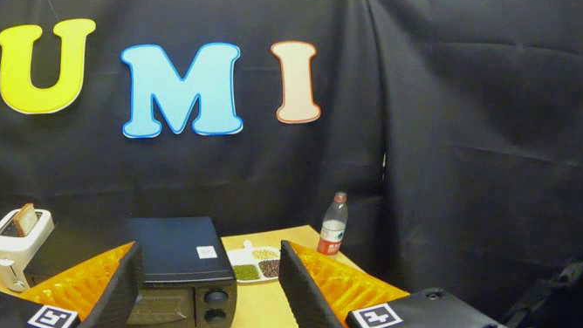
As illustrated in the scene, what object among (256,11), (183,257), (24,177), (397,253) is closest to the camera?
(183,257)

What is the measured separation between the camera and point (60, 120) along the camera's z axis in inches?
22.83

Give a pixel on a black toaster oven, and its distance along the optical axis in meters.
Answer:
[181, 273], 0.372 meters

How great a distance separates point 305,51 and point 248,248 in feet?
2.48

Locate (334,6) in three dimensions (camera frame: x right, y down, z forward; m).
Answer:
(0.217, -0.695, 0.947)

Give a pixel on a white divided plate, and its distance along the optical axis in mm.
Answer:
[255,265], 672 mm

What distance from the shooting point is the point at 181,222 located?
1.765 feet

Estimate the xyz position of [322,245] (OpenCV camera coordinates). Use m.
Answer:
(0.096, 0.258, 0.748)

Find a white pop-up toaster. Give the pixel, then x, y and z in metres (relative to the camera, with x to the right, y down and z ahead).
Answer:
(21, 243), at (-0.490, 0.209, 0.328)

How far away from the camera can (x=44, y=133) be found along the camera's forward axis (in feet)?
1.84

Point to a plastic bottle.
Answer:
[332, 224]

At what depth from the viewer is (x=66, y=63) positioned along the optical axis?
0.55m

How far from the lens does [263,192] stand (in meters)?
0.94

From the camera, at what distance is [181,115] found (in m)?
0.75

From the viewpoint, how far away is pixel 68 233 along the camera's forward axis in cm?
39.8

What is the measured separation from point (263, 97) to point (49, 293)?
2.822ft

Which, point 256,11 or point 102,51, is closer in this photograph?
point 102,51

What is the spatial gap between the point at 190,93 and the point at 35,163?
543 mm

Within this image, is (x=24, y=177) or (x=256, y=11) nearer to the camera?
(x=24, y=177)

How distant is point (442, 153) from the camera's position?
2.792ft

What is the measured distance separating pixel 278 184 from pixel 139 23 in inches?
29.37
